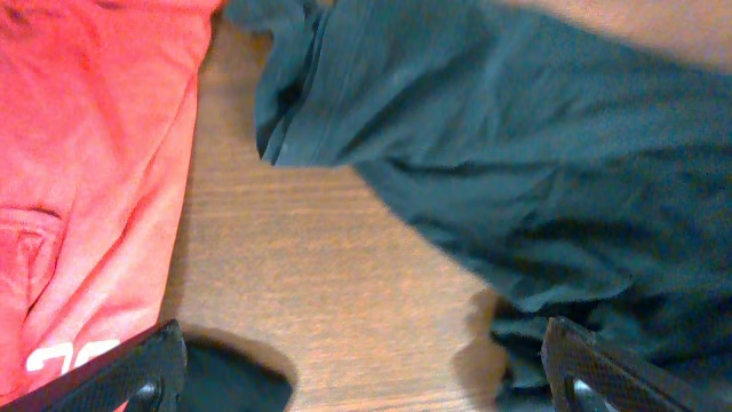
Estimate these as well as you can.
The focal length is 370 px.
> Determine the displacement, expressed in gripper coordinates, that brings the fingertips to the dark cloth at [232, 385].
95 millimetres to the left, then 157 millimetres down, then 109 millimetres forward
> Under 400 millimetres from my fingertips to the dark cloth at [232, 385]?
Yes
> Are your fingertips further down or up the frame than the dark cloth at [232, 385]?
Up
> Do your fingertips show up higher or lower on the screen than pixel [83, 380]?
Higher
